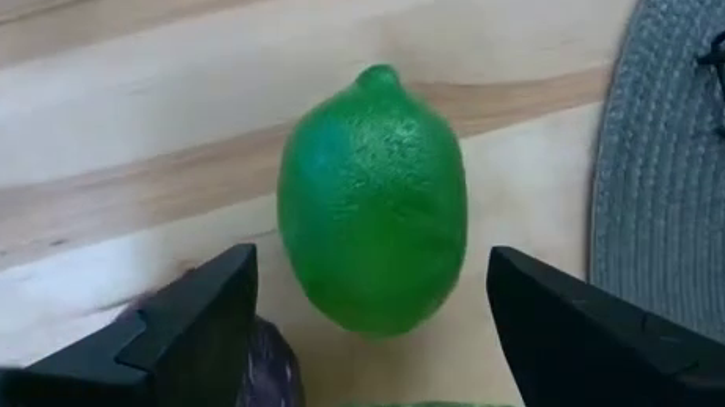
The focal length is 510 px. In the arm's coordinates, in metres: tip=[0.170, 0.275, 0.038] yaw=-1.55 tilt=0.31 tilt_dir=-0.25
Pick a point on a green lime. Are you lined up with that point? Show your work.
Green lime: at (371, 201)
Where the gripper would land: (376, 261)
Offset right in the picture ≈ -0.001 m
Offset up in the picture ≈ 0.014 m
Picture right, in the arm's axes = (cos(yaw), sin(yaw)) = (cos(-1.55), sin(-1.55)) = (0.021, -1.000)
Picture up, in the arm's axes = (-sin(yaw), cos(yaw)) = (1.000, 0.021)
Move = offset right * picture right + offset up * picture up = -0.001 * (0.021, -1.000) + 0.014 * (1.000, 0.021) = (0.014, 0.001) m
Target = tip + move = (0.170, 0.275) + (0.014, 0.001) = (0.184, 0.276) m
Distance to move = sqrt(0.014^2 + 0.001^2) = 0.014 m
Lined up (within 0.02 m)? 0.014 < 0.02, so yes
